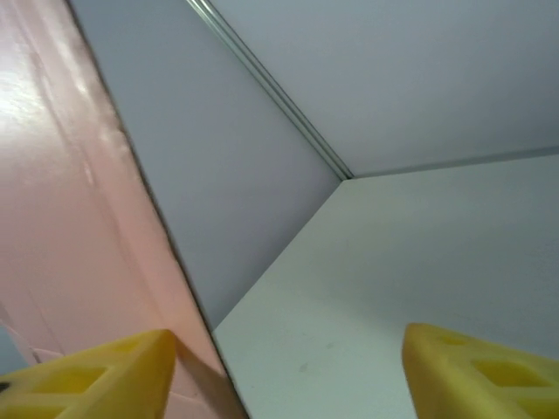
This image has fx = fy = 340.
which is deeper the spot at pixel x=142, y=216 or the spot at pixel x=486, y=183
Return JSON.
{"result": "spot at pixel x=486, y=183"}

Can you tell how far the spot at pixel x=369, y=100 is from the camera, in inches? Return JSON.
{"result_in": 25.2}

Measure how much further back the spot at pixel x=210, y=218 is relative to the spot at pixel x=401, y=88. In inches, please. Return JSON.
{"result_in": 7.9}

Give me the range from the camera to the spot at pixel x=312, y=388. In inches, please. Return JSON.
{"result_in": 17.7}

